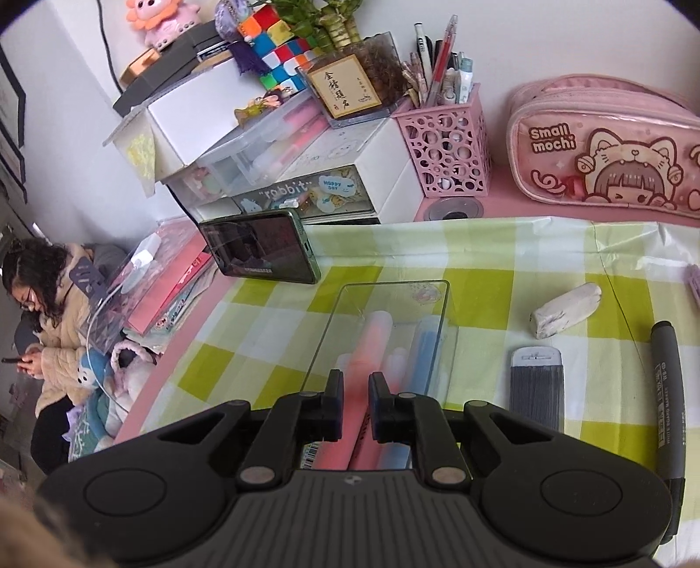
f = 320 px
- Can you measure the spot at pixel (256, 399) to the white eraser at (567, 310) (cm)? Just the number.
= 22.7
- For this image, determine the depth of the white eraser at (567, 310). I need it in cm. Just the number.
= 16.0
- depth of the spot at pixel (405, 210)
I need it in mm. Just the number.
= 287
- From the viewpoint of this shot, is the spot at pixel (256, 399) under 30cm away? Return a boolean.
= True
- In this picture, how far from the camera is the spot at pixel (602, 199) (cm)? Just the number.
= 20.3
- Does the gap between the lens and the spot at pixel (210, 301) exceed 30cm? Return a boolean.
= True
